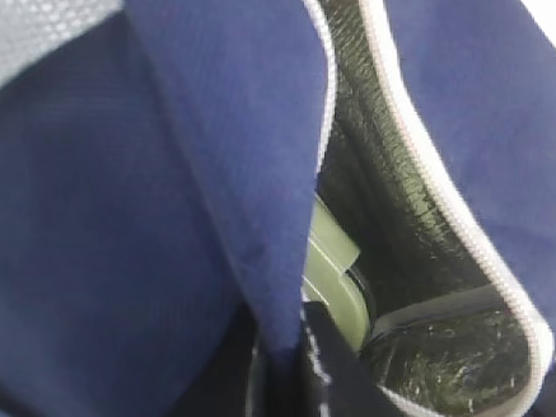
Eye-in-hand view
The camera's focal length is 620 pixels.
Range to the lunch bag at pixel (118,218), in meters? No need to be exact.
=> 0.11 meters, roughly.
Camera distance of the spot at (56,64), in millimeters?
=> Depth: 103 millimeters.
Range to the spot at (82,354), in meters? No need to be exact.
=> I'd say 0.12 meters.
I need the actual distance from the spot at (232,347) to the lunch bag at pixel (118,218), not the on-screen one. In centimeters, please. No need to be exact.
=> I get 3 centimeters.
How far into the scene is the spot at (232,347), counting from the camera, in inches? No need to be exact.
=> The spot at (232,347) sits about 4 inches away.
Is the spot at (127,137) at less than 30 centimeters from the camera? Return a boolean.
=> true
